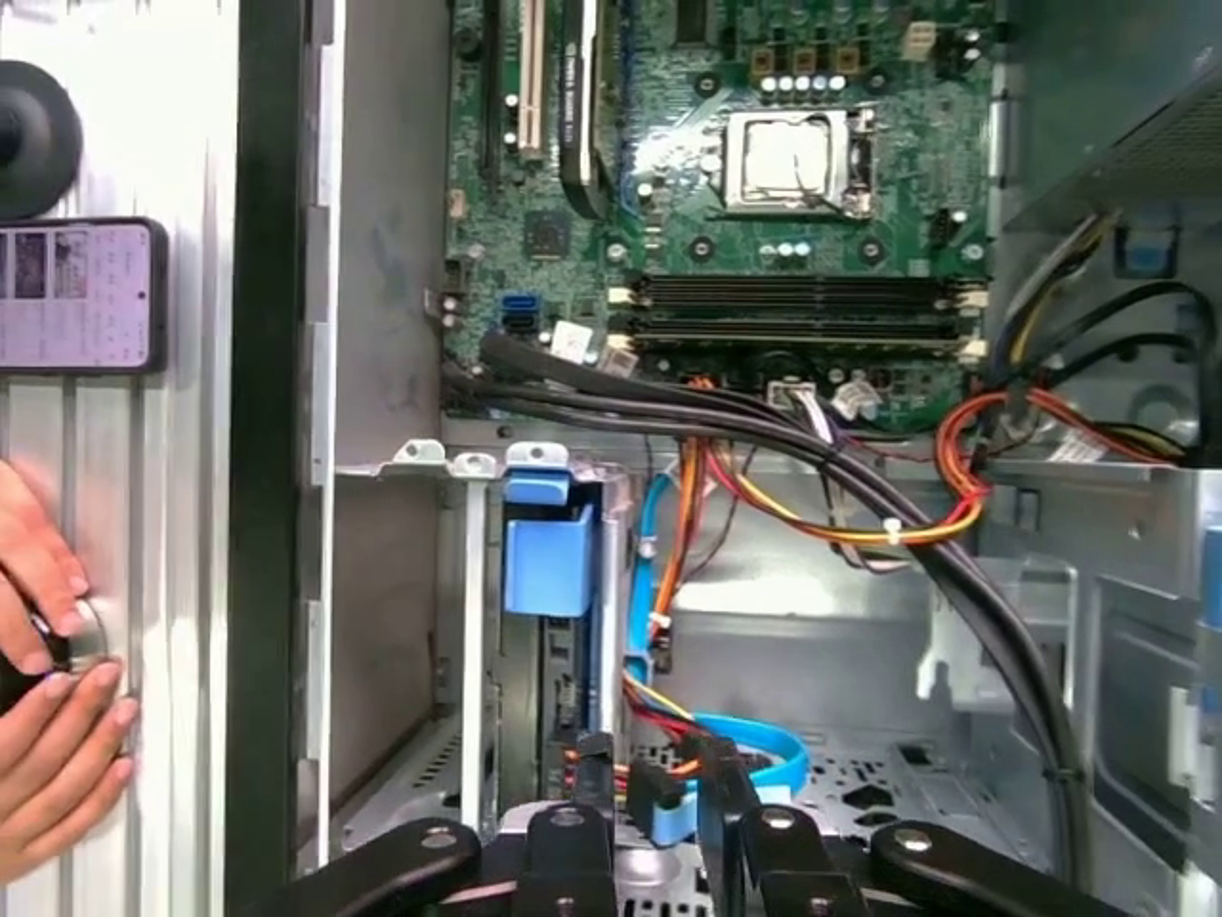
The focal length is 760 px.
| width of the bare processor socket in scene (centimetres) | 6.5 |
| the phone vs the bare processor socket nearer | bare processor socket |
